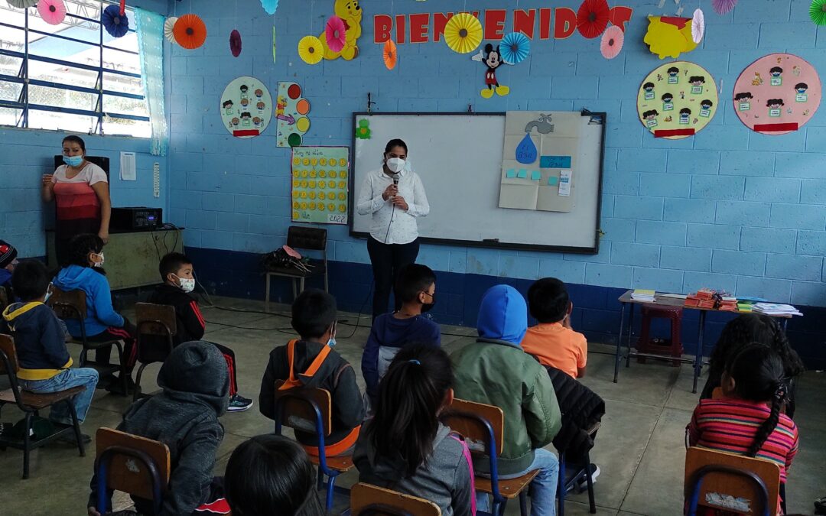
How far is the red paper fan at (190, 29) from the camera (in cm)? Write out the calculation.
Endpoints: (189, 13), (189, 49)
Real size ≈ 26.1 cm
Apparent size = 49 - 13 = 36 px
Focal length ≈ 710 px
Distance = focal length × real size / apparent size = 710 × 26.1 / 36 = 514.8 cm
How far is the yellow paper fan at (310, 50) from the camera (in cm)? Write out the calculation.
Endpoints: (310, 35), (310, 64)
Real size ≈ 26.3 cm
Apparent size = 64 - 35 = 29 px
Distance = focal length × real size / apparent size = 710 × 26.3 / 29 = 643.9 cm
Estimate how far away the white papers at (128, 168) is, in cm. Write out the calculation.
Endpoints: (128, 152), (128, 181)
Real size ≈ 28.5 cm
Apparent size = 181 - 152 = 29 px
Distance = focal length × real size / apparent size = 710 × 28.5 / 29 = 697.8 cm
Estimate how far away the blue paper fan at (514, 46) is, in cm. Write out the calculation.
Endpoints: (514, 31), (514, 65)
Real size ≈ 27.2 cm
Apparent size = 65 - 31 = 34 px
Distance = focal length × real size / apparent size = 710 × 27.2 / 34 = 568.0 cm
